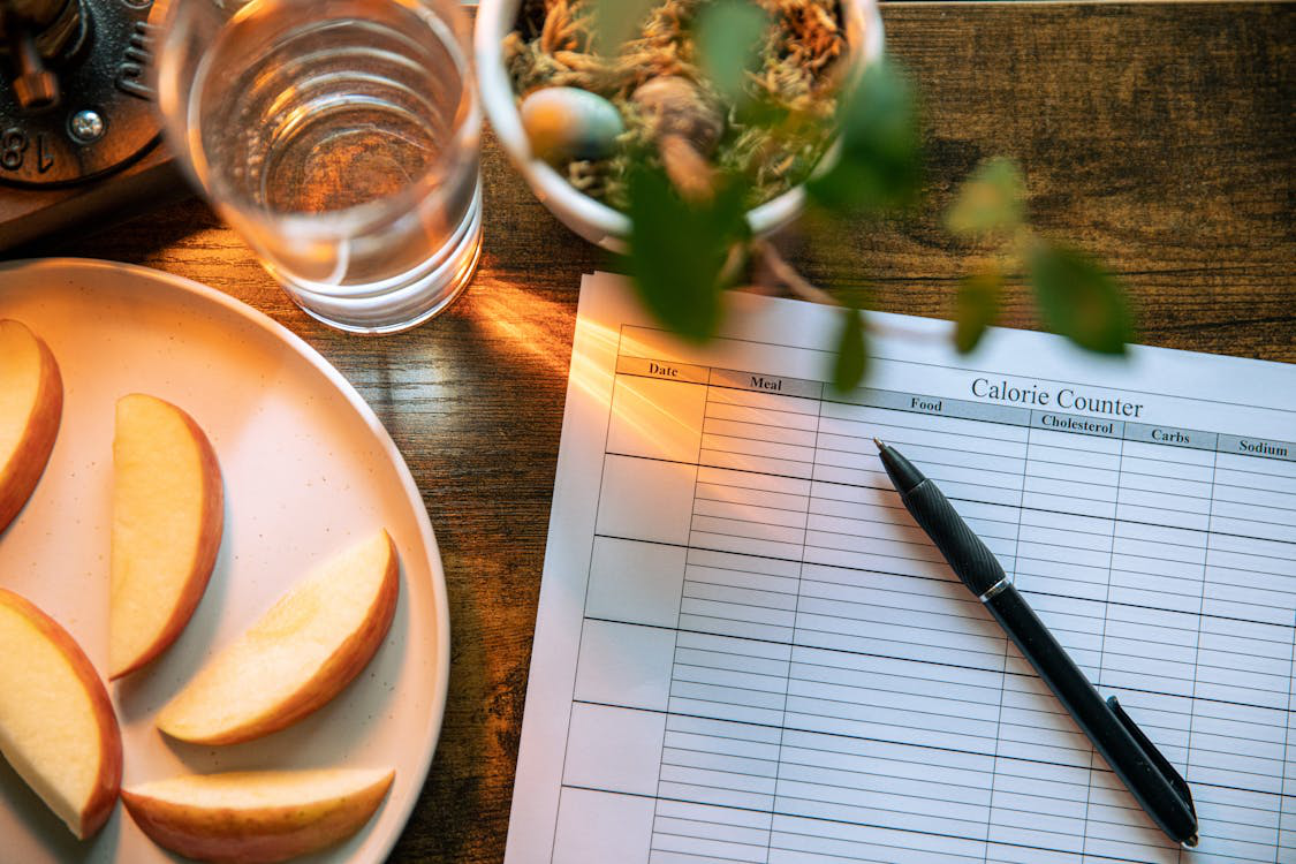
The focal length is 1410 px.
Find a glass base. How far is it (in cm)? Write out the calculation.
Pixel: (403, 298)
Endpoints: (320, 321), (480, 249)
Size in the image = sqrt((480 - 320)^2 + (321 - 249)^2) = 175 px
Actual size ≈ 4.9 cm
Depth = focal length * actual size / size in the image = 1410 * 4.9 / 175 = 39.5 cm
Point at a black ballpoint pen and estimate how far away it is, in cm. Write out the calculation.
Pixel: (1048, 656)
Endpoints: (873, 441), (1196, 842)
Size in the image = sqrt((1196 - 873)^2 + (842 - 441)^2) = 515 px
Actual size ≈ 14.1 cm
Depth = focal length * actual size / size in the image = 1410 * 14.1 / 515 = 38.6 cm
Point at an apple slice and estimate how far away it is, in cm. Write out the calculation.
Pixel: (159, 528)
Endpoints: (146, 662), (169, 403)
Size in the image = sqrt((169 - 146)^2 + (662 - 403)^2) = 260 px
Actual size ≈ 7.0 cm
Depth = focal length * actual size / size in the image = 1410 * 7.0 / 260 = 38.0 cm
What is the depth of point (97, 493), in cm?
38.8
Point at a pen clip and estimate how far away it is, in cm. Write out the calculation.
Pixel: (1153, 753)
Endpoints: (1107, 697), (1196, 815)
Size in the image = sqrt((1196 - 1107)^2 + (815 - 697)^2) = 148 px
Actual size ≈ 4.1 cm
Depth = focal length * actual size / size in the image = 1410 * 4.1 / 148 = 39.1 cm
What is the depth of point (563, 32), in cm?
35.6
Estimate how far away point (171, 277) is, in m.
0.39
